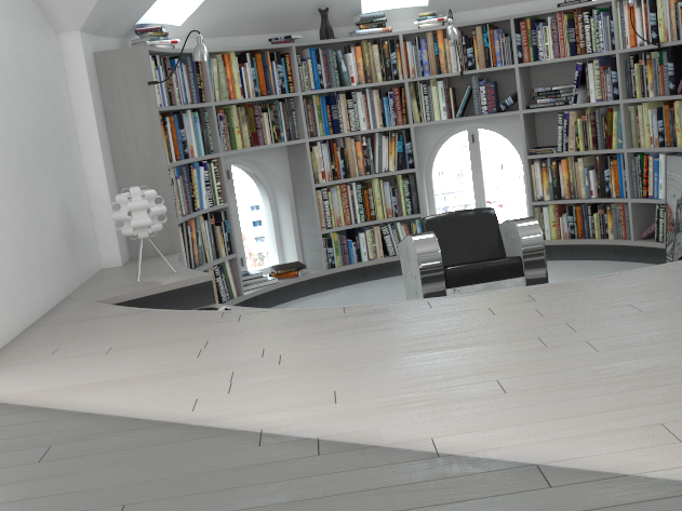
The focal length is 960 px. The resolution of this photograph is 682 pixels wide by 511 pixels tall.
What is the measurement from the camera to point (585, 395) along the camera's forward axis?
2.52 metres

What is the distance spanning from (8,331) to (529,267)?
316 cm

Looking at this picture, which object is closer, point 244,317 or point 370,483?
point 370,483

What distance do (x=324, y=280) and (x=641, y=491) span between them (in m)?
6.22

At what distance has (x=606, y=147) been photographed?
760cm

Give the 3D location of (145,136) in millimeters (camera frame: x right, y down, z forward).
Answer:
(-1276, -776, 6350)

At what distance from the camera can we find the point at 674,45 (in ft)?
23.5

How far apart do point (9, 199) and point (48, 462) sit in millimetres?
2271

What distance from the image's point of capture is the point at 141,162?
20.9ft

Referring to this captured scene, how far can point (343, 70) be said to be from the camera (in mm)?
8010

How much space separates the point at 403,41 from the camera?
8059mm

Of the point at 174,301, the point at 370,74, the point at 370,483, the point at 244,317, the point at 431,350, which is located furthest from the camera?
the point at 370,74

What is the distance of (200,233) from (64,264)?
180 centimetres

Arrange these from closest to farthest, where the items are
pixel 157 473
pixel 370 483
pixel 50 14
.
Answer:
pixel 370 483 → pixel 157 473 → pixel 50 14

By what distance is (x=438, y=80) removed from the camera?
8.38 metres

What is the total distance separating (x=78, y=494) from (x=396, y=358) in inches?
46.1

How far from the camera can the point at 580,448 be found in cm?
217

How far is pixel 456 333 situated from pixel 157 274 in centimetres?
272

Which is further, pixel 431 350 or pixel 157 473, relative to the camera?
pixel 431 350

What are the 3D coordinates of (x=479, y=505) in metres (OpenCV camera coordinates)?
(0.28, 0.51, 1.95)

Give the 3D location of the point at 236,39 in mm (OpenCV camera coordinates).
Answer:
(-848, -1754, 7864)

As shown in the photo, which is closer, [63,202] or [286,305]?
[63,202]

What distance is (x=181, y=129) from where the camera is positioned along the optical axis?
6.92 meters
